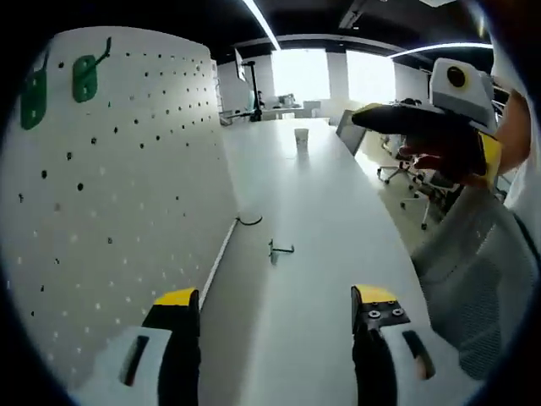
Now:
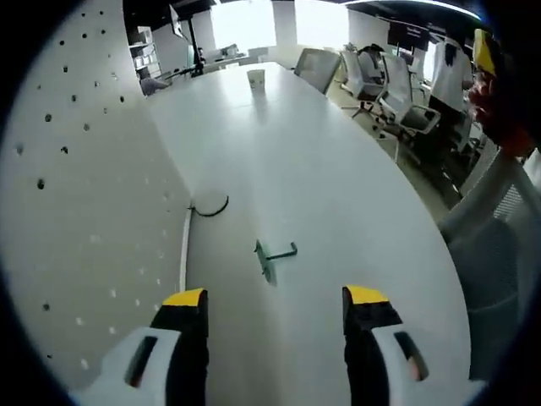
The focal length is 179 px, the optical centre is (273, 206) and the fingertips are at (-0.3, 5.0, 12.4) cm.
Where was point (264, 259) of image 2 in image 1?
[272, 249]
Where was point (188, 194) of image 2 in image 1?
[237, 208]
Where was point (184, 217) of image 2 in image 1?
[231, 224]
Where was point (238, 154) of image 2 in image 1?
[278, 190]
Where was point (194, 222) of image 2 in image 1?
[237, 227]
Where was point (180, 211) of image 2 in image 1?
[229, 219]
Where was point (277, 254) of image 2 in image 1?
[281, 248]
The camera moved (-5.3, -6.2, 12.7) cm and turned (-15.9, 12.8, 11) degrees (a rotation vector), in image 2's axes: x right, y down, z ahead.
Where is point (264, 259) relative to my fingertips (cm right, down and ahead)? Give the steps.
Same point in image 1: (272, 249)
Lens distortion: small
Without the rotation = (272, 249) rotated by (15.9, -12.8, -11) degrees = (235, 202)
Parallax in y = 202 - 259 = -57 px
Pixels from centre = 202 - 206 = -4 px
Depth = (focal length · move down - pixels from centre · move ahead) / parallax = (179 · (-6.2) - (-4) · 12.7) / (-57) = (-1109.8 - (-50.8)) / (-57) = -1059 / (-57) = 18.6 cm
Right of the camera ≈ -1.0 cm
Down from the camera ≈ 5.7 cm
Offset = (right, down, depth) - fingertips = (-1.0, 5.7, 18.6) - (-0.3, 5.0, 12.4) = (-0.7, 0.7, 6.2) cm
Between the fingers? no
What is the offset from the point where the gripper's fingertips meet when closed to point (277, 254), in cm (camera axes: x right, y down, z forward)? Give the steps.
Same point in image 1: (281, 248)
Lens distortion: small
Without the rotation = (281, 248) rotated by (15.9, -12.8, -11) degrees = (244, 199)
Parallax in y = 199 - 254 = -55 px
Pixels from centre = 199 - 206 = -7 px
Depth = (focal length · move down - pixels from centre · move ahead) / parallax = (179 · (-6.2) - (-7) · 12.7) / (-55) = (-1109.8 - (-88.9)) / (-55) = -1020.9 / (-55) = 18.6 cm
Right of the camera = (x - centre x) · depth / focal length = (277 - 273) · 18.6 / 179 = 0.4 cm
Down from the camera = (y - centre y) · depth / focal length = (254 - 206) · 18.6 / 179 = 5.0 cm
Offset = (right, down, depth) - fingertips = (0.4, 5.0, 18.6) - (-0.3, 5.0, 12.4) = (0.7, 0.0, 6.2) cm
Between the fingers? no
